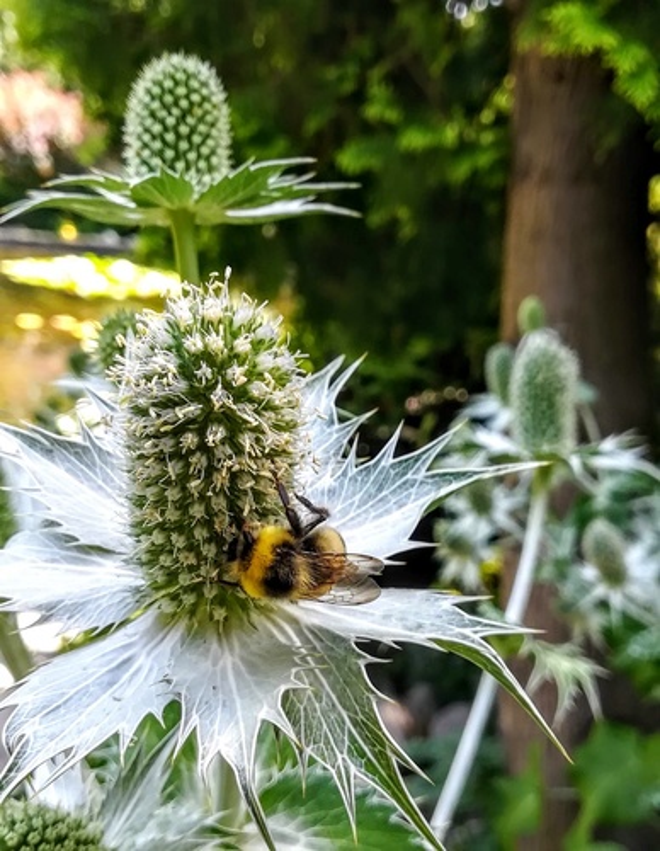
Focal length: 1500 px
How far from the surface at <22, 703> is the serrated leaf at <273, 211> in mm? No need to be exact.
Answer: 95
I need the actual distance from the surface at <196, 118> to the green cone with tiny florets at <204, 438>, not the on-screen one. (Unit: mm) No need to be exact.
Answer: 67
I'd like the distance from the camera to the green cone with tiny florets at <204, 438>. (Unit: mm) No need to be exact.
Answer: 203
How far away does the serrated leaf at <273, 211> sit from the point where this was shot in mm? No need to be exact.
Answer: 243
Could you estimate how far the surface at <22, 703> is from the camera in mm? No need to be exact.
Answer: 184
